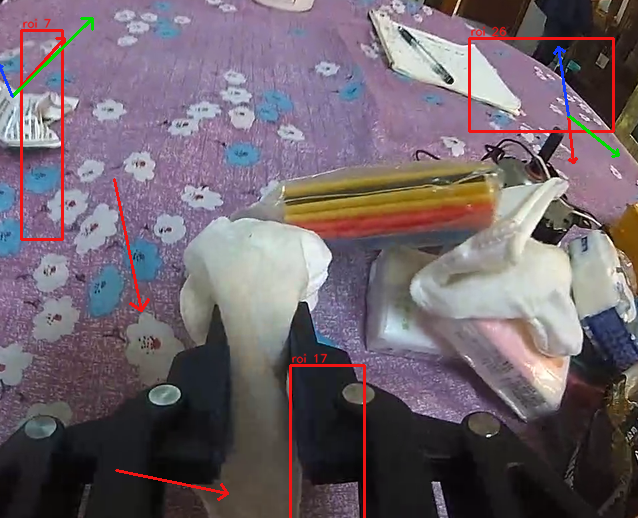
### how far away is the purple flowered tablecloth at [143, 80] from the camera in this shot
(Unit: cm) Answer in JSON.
{"result_cm": 25.8}

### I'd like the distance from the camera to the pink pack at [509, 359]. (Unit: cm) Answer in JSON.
{"result_cm": 14.8}

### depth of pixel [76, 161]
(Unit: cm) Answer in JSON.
{"result_cm": 19.2}

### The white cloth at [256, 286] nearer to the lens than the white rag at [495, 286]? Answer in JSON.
{"result": true}

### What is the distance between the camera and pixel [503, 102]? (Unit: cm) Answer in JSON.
{"result_cm": 41.9}

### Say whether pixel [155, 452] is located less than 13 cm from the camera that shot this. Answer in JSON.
{"result": true}

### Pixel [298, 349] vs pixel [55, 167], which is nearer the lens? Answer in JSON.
{"result": "pixel [298, 349]"}

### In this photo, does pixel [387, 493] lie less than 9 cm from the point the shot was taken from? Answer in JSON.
{"result": true}

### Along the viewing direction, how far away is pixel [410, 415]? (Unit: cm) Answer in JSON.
{"result_cm": 7.7}

